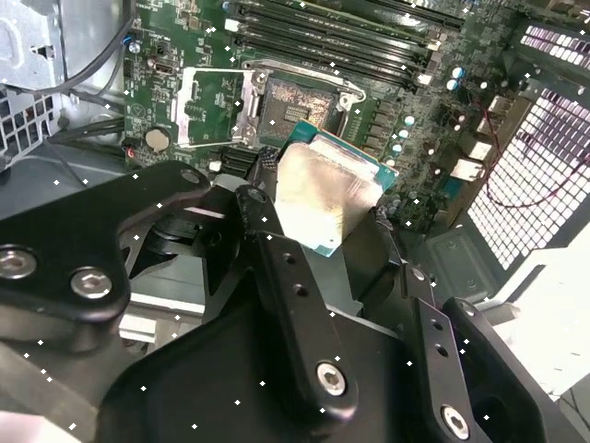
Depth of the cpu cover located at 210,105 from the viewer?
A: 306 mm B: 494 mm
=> A
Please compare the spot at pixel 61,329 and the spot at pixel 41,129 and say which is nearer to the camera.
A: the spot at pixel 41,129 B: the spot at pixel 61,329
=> B
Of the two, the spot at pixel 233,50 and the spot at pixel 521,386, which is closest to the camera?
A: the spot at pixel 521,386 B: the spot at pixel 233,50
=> A
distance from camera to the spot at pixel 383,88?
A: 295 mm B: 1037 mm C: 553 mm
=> A
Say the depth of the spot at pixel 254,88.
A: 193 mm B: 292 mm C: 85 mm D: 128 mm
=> B
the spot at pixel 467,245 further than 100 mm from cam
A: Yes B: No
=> A
